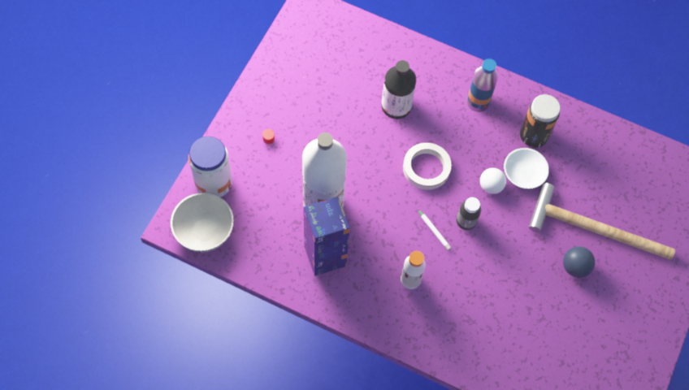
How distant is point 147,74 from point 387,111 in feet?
4.516

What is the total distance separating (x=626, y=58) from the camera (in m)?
3.471

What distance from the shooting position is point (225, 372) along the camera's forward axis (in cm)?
297.7

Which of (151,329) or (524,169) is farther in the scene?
(151,329)

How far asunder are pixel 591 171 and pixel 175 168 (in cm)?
149.2

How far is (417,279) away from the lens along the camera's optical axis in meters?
2.068

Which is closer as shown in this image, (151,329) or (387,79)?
(387,79)

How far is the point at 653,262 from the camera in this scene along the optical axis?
84.98 inches

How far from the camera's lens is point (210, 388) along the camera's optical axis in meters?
2.956

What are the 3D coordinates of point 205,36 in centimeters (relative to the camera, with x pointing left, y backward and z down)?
(48.0, -345.7, -54.7)

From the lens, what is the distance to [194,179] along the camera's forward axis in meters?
2.134

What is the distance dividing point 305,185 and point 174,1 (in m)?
1.686

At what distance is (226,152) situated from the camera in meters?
2.089

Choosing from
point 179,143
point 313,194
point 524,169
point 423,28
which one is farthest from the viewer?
point 423,28

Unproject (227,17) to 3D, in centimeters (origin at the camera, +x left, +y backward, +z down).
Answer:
(41.1, -349.3, -62.1)

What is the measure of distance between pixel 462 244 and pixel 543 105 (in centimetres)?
34.9

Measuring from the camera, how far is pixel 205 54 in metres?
3.429
